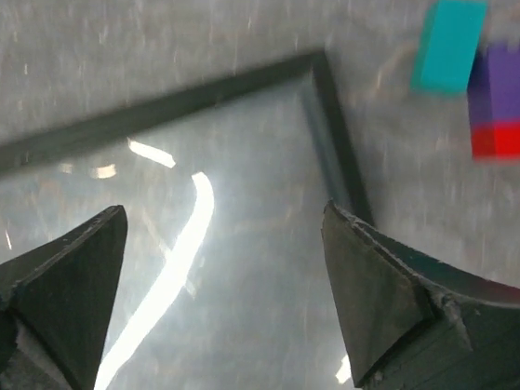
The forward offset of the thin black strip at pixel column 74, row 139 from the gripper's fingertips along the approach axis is 11.9 centimetres.
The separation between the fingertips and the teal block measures 17.7 centimetres.
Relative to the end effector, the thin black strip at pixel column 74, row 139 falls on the left.
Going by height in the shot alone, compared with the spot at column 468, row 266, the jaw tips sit higher.
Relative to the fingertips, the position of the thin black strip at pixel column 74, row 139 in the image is higher.
